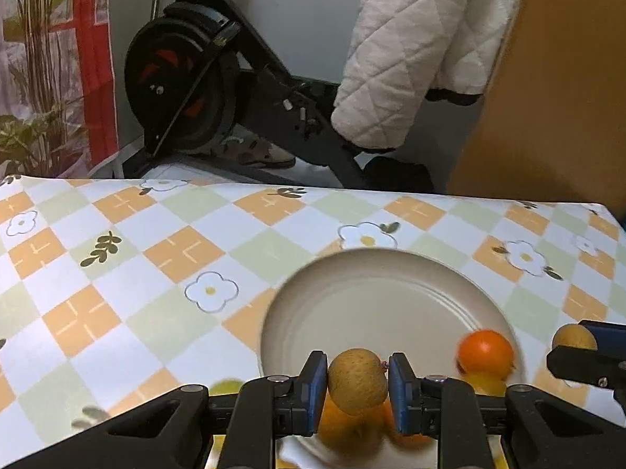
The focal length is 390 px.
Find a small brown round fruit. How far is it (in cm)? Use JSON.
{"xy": [356, 376], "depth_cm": 14.1}
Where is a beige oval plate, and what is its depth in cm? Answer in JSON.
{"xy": [385, 302], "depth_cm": 32.2}
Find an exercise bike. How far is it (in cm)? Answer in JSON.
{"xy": [187, 85], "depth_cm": 99.4}
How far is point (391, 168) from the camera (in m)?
1.257
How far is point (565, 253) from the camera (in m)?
0.439
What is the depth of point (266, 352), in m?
0.253
